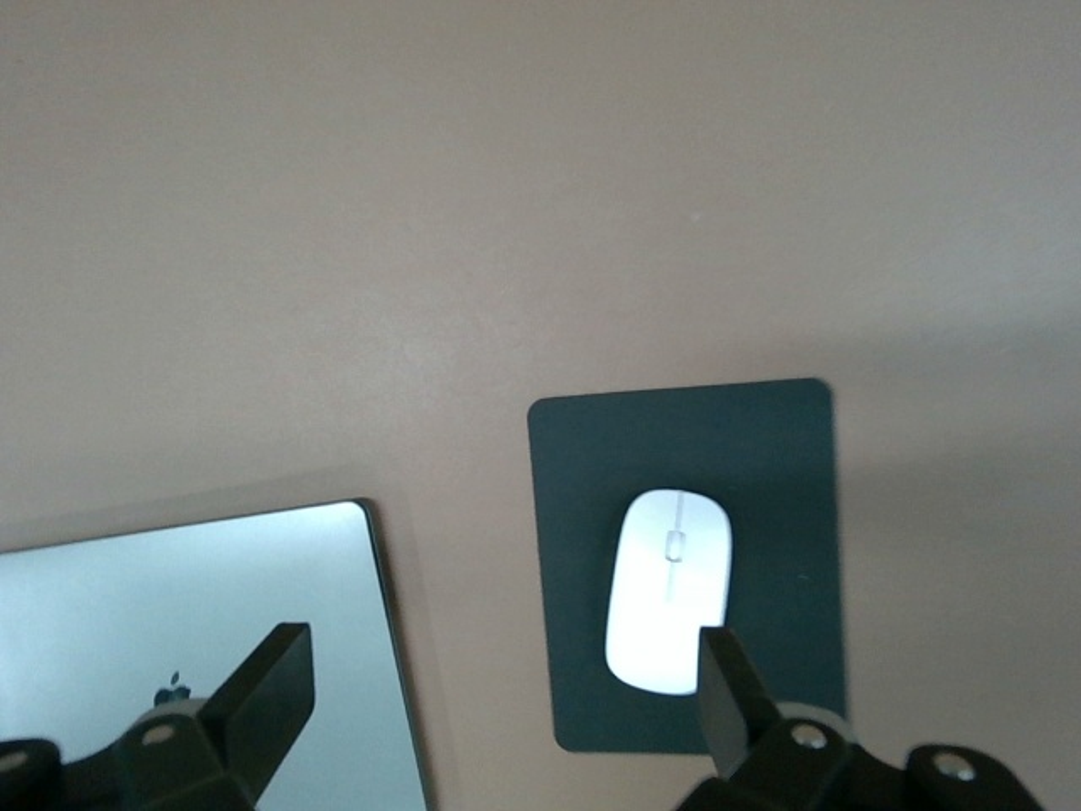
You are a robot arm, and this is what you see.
If the silver laptop and the white mouse got mixed up and traded places, where would the white mouse sit relative to the silver laptop afterward, left or right?
A: left
B: right
A
With only rightward moves allowed in the camera's view, which of the white mouse or the silver laptop should be moved to close the gap between them?
A: the white mouse
B: the silver laptop
B
